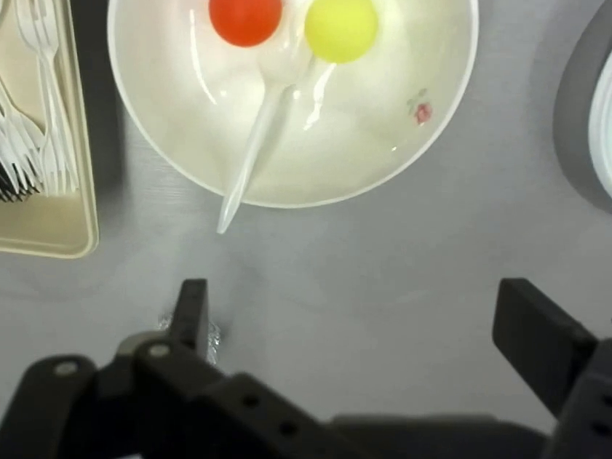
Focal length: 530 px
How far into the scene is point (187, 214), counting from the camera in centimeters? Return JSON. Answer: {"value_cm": 41}
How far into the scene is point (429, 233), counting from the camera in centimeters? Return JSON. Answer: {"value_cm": 42}
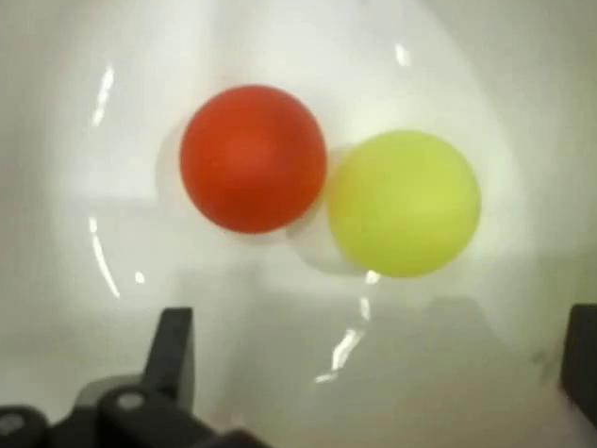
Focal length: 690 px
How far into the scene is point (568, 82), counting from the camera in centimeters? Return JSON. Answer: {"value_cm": 18}
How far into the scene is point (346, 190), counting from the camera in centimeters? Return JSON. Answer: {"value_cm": 19}
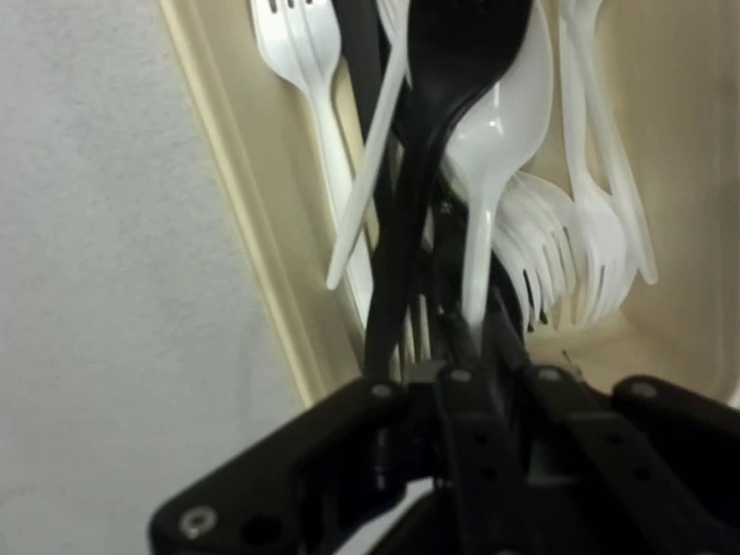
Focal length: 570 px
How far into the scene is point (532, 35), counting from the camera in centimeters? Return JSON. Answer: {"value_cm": 17}
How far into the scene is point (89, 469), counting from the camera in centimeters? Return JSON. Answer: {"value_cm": 28}
